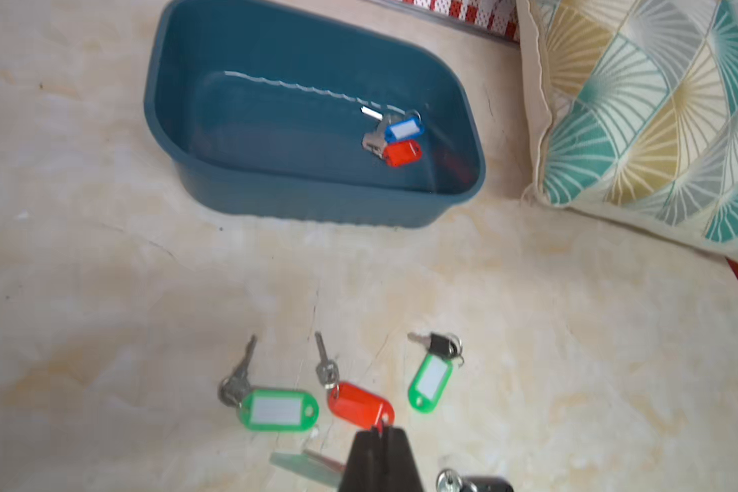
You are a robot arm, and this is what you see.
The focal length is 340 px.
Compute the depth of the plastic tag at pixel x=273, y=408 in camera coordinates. 214 millimeters
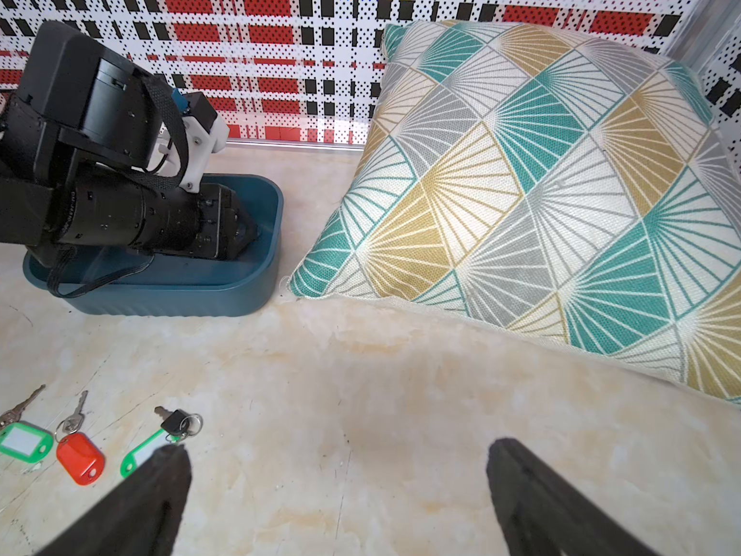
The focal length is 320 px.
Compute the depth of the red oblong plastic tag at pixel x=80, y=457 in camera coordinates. 270 millimeters
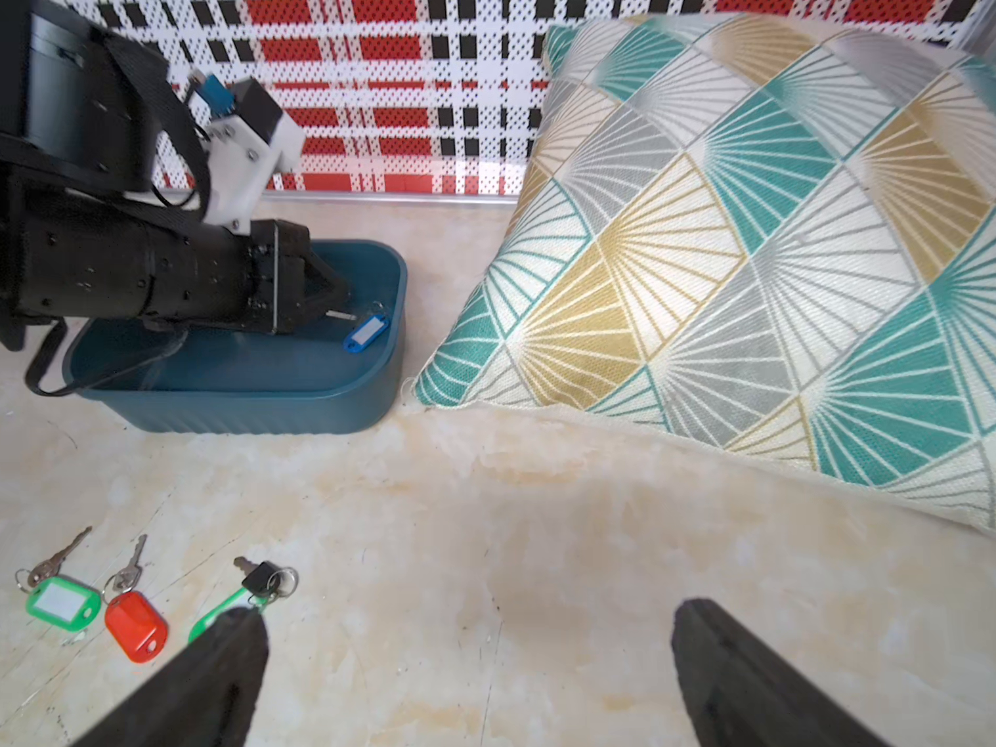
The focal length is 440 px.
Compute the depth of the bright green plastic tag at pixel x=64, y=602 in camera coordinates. 283 millimeters
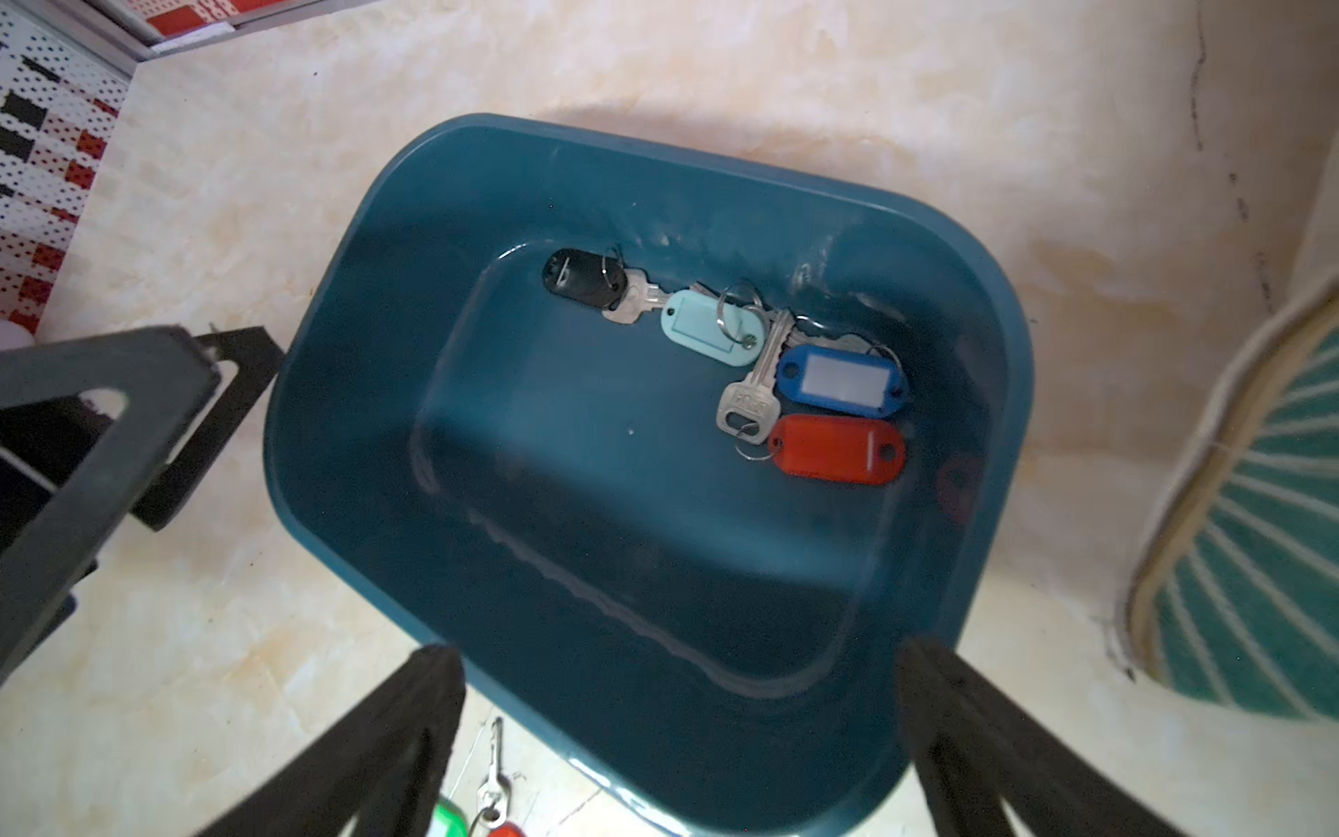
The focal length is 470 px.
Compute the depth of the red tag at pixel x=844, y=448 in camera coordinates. 173 millimeters
